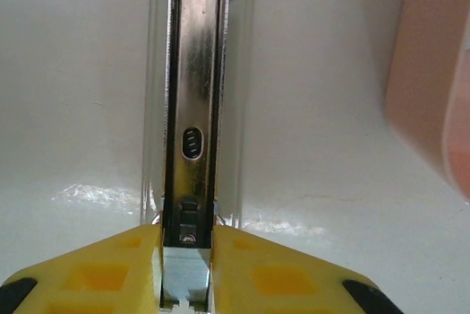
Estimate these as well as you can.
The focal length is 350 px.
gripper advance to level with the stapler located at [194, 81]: 0.02m
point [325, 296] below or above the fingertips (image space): below
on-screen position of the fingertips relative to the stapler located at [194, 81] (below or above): below
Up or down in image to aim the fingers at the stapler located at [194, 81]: up
